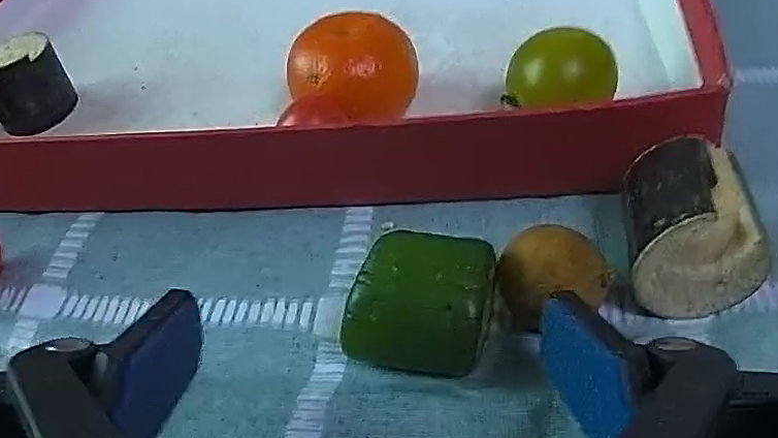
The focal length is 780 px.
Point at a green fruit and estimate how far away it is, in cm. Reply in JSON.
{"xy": [560, 68], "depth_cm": 22.4}
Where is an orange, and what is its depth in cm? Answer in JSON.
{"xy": [351, 65], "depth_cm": 24.4}
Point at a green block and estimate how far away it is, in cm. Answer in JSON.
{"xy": [418, 303], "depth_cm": 16.3}
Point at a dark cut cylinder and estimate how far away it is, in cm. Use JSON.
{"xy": [27, 82], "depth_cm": 27.6}
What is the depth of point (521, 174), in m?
0.214
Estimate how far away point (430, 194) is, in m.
0.223
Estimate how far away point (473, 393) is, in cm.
16.5
